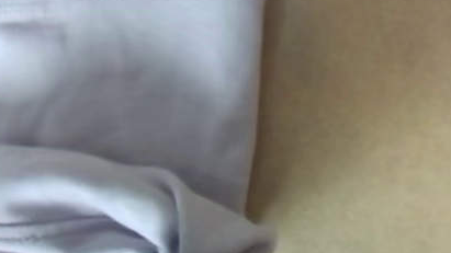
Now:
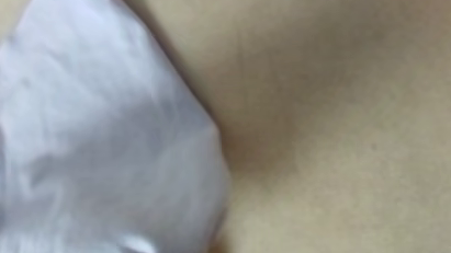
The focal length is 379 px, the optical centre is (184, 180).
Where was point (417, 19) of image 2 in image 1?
[274, 50]
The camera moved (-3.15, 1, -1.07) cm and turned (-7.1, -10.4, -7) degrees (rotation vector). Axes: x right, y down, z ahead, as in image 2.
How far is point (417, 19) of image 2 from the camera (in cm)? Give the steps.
In image 1: (274, 50)
Lens distortion: too large to triangulate
Estimated depth ≈ 10.7 cm
